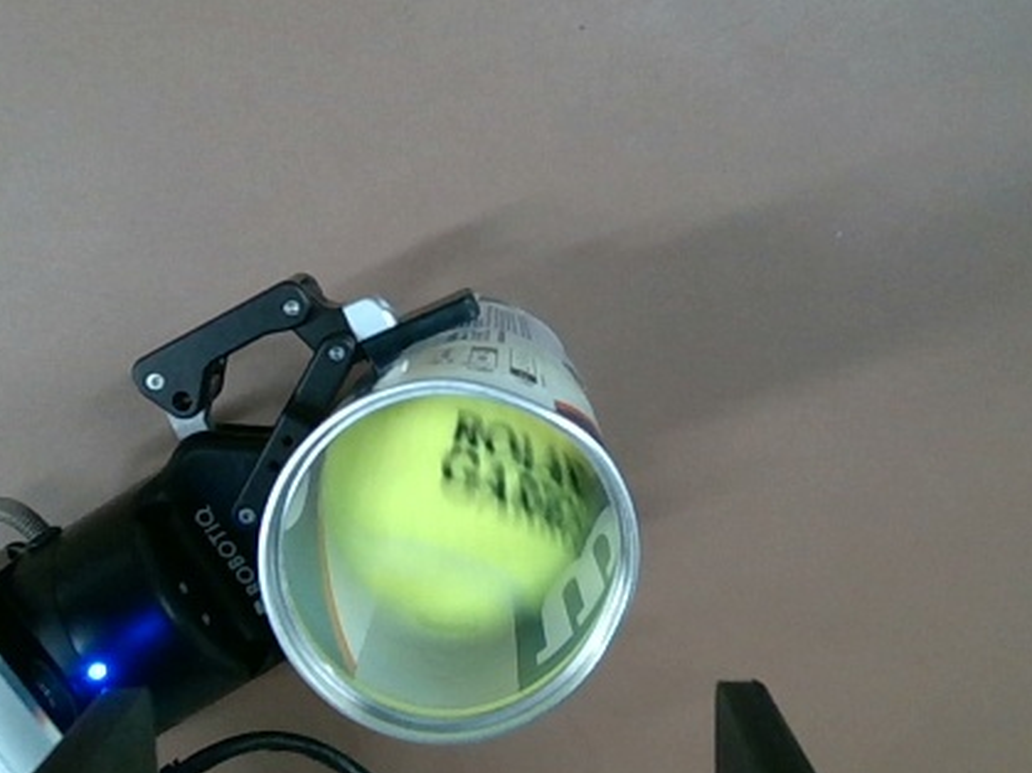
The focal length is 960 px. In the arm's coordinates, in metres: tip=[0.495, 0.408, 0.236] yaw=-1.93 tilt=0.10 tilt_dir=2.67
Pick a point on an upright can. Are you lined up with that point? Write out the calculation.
Upright can: at (454, 547)
Where the gripper would land: (453, 568)
Gap right in the picture ≈ 0.000 m
Gap up in the picture ≈ 0.005 m
Picture right, in the arm's axes = (cos(yaw), sin(yaw)) = (cos(-1.93), sin(-1.93)) = (-0.352, -0.936)
Picture up, in the arm's axes = (-sin(yaw), cos(yaw)) = (0.936, -0.352)
Move = gap right × picture right + gap up × picture up = 0.000 × (-0.352, -0.936) + 0.005 × (0.936, -0.352) = (0.005, -0.002) m
Goal = tip + move = (0.495, 0.408) + (0.005, -0.002) = (0.500, 0.406) m
Length of the move = √(0.005² + (-0.002)²) = 0.005 m
Lined up (within 0.02 m)? 0.005 < 0.02, so yes
